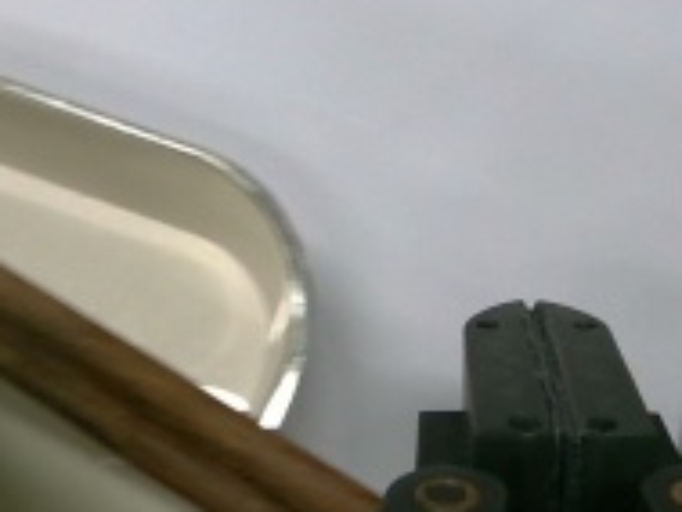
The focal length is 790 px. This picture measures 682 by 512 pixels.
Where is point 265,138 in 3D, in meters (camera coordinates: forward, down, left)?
(0.151, -0.021, 0.013)

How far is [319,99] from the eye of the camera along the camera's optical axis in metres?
0.153

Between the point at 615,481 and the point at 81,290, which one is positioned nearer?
the point at 615,481

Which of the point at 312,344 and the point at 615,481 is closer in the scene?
the point at 615,481

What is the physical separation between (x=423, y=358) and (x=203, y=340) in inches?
1.44

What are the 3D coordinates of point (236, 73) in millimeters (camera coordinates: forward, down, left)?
(157, -34, 19)

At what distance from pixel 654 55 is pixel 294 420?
9.9 centimetres

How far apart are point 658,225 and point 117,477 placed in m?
0.101

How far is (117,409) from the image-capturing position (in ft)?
0.317

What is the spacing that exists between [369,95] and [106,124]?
4.8 cm

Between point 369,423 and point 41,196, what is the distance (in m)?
0.070

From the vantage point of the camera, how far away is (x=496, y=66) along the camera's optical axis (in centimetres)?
15.3

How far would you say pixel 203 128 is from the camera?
15.3 centimetres

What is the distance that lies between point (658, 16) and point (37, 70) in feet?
0.398

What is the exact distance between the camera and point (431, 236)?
140 mm

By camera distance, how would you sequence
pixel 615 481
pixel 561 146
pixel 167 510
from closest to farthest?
pixel 615 481 → pixel 167 510 → pixel 561 146

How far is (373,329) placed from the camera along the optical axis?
0.134m

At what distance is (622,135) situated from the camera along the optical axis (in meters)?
0.145

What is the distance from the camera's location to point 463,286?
0.446 ft

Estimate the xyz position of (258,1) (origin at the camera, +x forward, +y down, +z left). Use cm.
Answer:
(16.3, -5.0, 1.5)

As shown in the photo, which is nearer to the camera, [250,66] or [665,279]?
[665,279]

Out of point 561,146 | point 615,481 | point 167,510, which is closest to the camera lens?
point 615,481

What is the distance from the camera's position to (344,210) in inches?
5.64
